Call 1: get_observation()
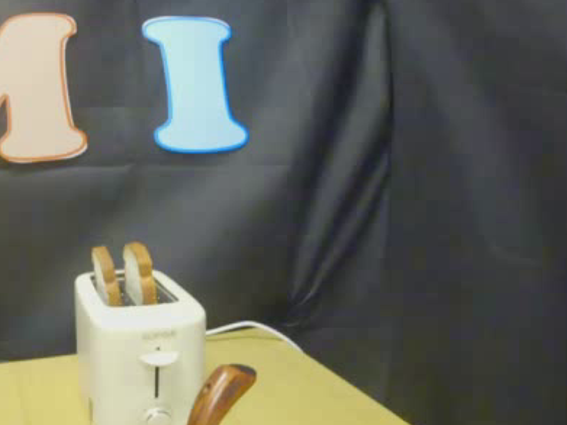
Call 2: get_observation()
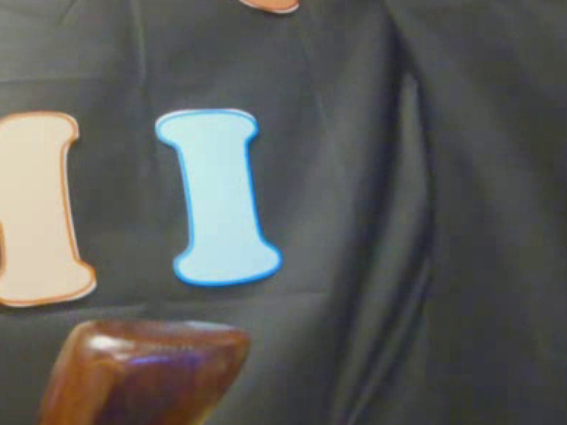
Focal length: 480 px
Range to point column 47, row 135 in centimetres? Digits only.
26.6
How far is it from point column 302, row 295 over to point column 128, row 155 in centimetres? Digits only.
16.4
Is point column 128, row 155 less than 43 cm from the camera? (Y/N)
Y
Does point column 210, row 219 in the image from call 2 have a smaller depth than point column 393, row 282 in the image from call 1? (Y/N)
Y
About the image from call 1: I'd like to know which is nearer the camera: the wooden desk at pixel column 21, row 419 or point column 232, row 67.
wooden desk at pixel column 21, row 419
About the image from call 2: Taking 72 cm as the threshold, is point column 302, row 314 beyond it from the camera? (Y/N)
N
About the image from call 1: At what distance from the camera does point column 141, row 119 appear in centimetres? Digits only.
77.3
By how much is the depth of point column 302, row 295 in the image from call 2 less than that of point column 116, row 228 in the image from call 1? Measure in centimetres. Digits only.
42.0
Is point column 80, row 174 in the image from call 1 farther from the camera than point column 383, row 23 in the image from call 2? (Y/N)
Y
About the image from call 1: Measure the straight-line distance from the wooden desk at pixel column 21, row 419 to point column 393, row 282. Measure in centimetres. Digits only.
80.8
